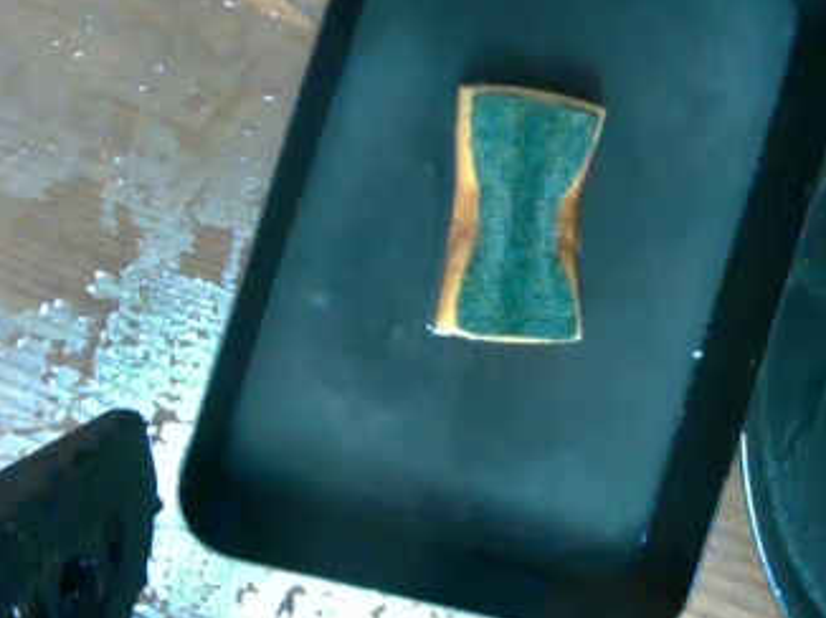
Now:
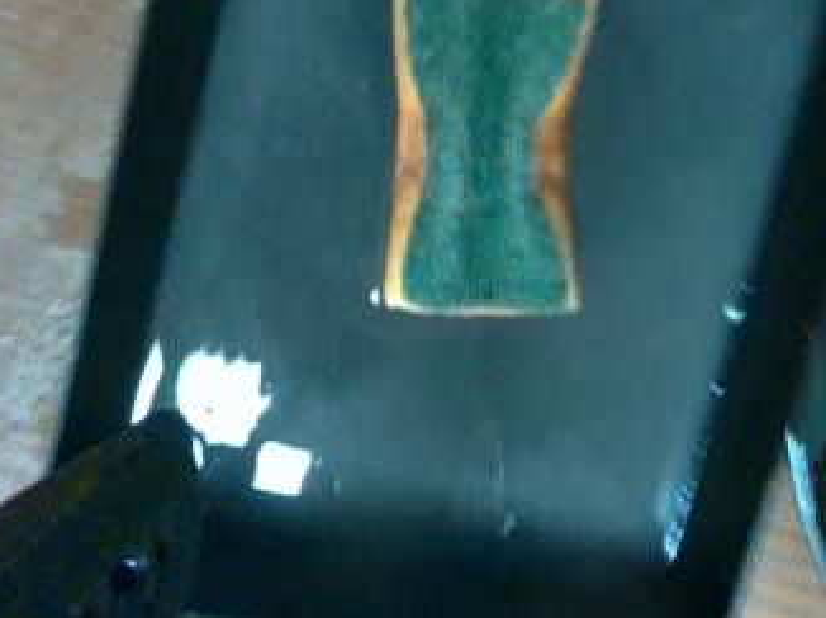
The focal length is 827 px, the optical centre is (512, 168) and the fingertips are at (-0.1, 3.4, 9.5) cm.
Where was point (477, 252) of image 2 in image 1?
[511, 294]
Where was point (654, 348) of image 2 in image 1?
[635, 378]
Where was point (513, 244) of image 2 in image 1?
[537, 289]
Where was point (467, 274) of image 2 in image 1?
[503, 310]
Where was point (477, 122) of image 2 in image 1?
[517, 199]
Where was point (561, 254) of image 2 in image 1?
[572, 298]
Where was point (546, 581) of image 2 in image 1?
[547, 569]
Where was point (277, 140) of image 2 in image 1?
[361, 206]
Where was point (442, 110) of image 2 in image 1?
[493, 188]
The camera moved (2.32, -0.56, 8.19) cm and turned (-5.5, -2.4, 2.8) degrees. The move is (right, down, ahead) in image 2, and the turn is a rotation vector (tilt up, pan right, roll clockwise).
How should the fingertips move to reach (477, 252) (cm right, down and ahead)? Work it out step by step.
Match in image 1: (511, 294)
Lens distortion: small
Without the rotation = (511, 294) rotated by (5.5, 2.4, -2.8) degrees = (550, 213)
Disparity in x = 550 - 477 = 73 px
Pixels from centre = 550 - 512 = 38 px
Depth = (focal length * move right - pixels from centre * move ahead) / disparity = (827 * 2.32 - 38 * 8.19) / 73 = (1918.64 - 311.22) / 73 = 1607.42 / 73 = 22.0 cm
Right of the camera = (x - centre x) * depth / focal length = (477 - 512) * 22.0 / 827 = -0.9 cm
Down from the camera = (y - centre y) * depth / focal length = (252 - 168) * 22.0 / 827 = 2.2 cm
From the fingertips = (right, down, depth) - fingertips = (-0.9, 2.2, 22.0) - (-0.1, 3.4, 9.5) = (-0.8, -1.2, 12.5) cm
Would the fingertips close on that exact spot? no
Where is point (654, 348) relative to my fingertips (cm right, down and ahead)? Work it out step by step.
Match in image 1: (635, 378)
Lens distortion: small
Without the rotation = (635, 378) rotated by (5.5, 2.4, -2.8) degrees = (676, 290)
Disparity in y = 290 - 348 = -58 px
Pixels from centre = 290 - 168 = 122 px
Depth = (focal length * move down - pixels from centre * move ahead) / disparity = (827 * (-0.56) - 122 * 8.19) / (-58) = (-463.12 - 999.18) / (-58) = -1462.3 / (-58) = 25.2 cm
Right of the camera = (x - centre x) * depth / focal length = (654 - 512) * 25.2 / 827 = 4.3 cm
Down from the camera = (y - centre y) * depth / focal length = (348 - 168) * 25.2 / 827 = 5.5 cm
From the fingertips = (right, down, depth) - fingertips = (4.3, 5.5, 25.2) - (-0.1, 3.4, 9.5) = (4.4, 2.1, 15.7) cm
Would the fingertips close on that exact spot? no
